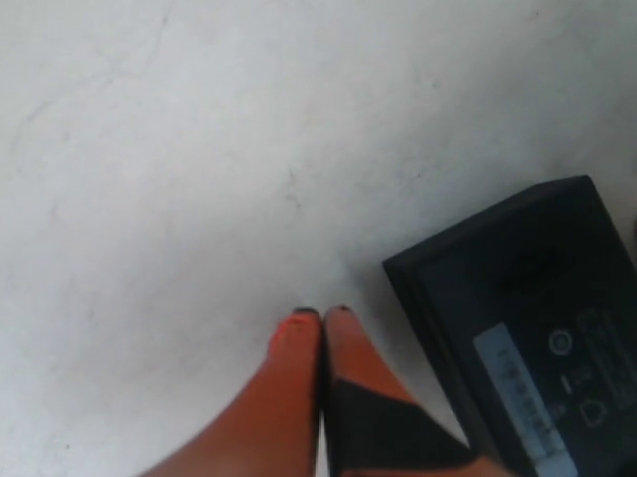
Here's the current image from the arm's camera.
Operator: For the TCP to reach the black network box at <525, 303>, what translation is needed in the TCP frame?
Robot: 4.9 centimetres right, then 0.5 centimetres up, then 1.0 centimetres forward
